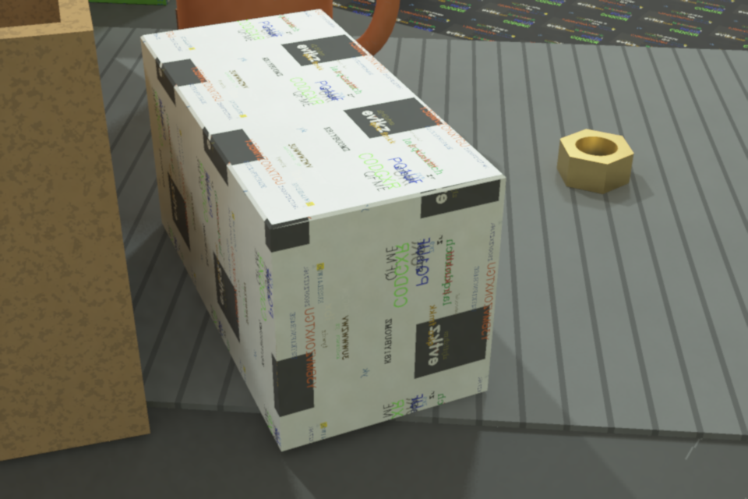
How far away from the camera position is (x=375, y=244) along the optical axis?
27.1 centimetres

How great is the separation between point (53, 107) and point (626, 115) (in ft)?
0.981

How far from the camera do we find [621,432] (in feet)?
1.005

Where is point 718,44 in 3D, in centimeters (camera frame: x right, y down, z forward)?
(78.0, -46.3, 241.7)

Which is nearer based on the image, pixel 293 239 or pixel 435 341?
pixel 293 239

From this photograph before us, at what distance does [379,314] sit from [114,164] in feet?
0.624

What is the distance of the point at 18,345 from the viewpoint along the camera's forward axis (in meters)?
0.274

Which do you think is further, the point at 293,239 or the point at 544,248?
the point at 544,248

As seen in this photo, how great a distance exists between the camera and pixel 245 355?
31.1cm

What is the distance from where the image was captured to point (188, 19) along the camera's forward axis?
0.458m

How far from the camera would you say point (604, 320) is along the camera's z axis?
348 mm

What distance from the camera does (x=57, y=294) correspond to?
269mm

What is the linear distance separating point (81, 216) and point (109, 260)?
15 mm

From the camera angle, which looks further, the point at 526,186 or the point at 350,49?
the point at 526,186

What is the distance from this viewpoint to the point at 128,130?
1.504 ft

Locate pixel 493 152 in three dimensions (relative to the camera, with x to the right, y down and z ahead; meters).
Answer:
(0.050, -0.040, 0.445)

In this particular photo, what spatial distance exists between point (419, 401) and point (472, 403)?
1.7cm

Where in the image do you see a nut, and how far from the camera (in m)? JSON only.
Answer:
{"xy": [594, 161], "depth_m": 0.411}
